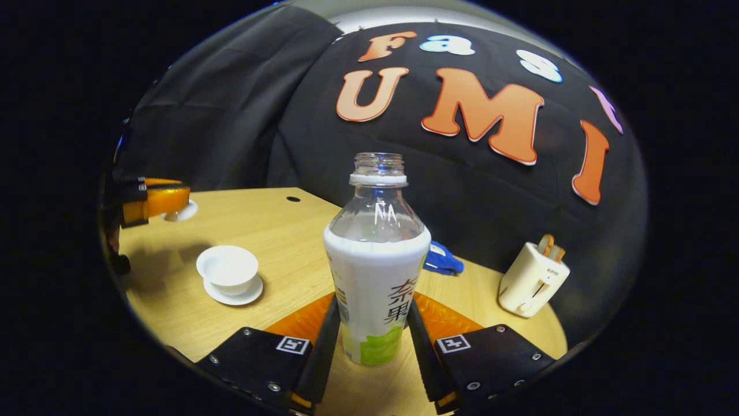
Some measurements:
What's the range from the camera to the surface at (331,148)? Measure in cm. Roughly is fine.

Close to 59 centimeters.

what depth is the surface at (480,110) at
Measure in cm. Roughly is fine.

Depth: 33 centimeters.

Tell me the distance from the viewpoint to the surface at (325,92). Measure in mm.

Its depth is about 593 millimeters.

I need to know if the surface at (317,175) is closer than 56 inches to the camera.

Yes

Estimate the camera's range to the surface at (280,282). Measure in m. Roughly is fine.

Close to 0.22 meters.

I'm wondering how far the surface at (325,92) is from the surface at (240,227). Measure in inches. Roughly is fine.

Around 26 inches.

